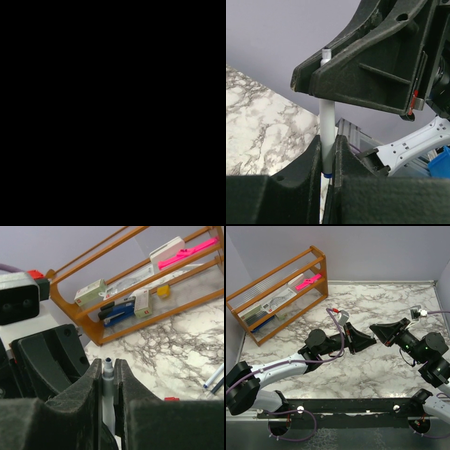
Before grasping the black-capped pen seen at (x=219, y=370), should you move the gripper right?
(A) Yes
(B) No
A

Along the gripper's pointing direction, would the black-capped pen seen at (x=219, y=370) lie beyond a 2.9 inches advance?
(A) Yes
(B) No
A

